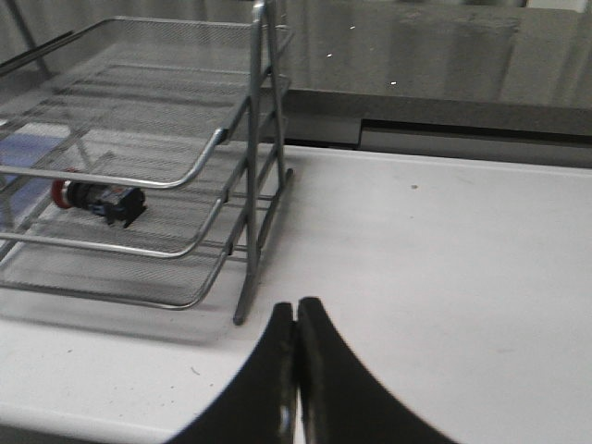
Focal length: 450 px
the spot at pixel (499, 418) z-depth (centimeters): 36
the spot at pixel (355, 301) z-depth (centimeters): 46
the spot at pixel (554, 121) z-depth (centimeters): 62
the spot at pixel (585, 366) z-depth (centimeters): 40
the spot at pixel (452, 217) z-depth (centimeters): 57
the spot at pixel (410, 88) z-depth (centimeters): 66
